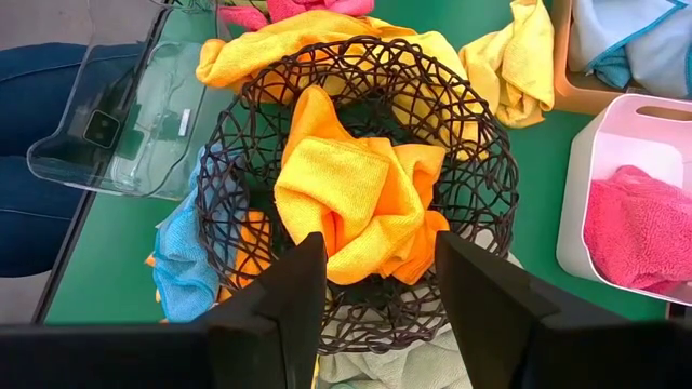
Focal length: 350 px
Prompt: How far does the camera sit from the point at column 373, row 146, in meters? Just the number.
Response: 0.357

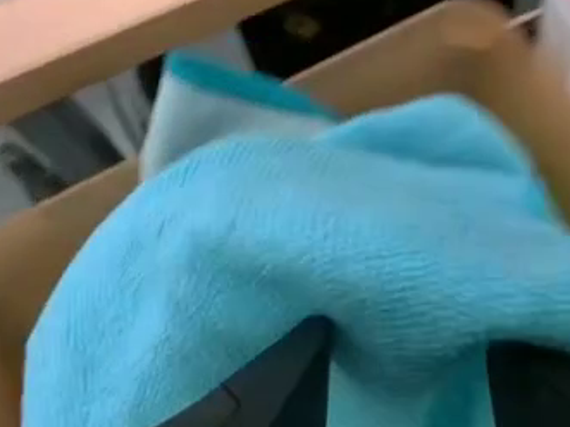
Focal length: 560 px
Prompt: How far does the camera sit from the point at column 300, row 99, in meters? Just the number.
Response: 0.210

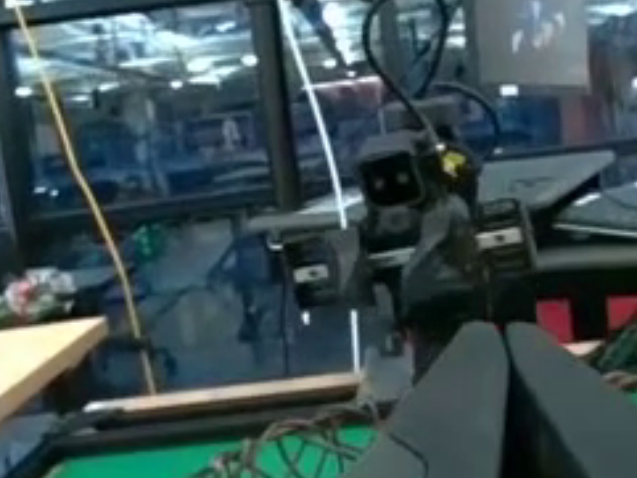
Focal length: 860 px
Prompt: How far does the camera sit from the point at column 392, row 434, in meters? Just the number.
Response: 0.075

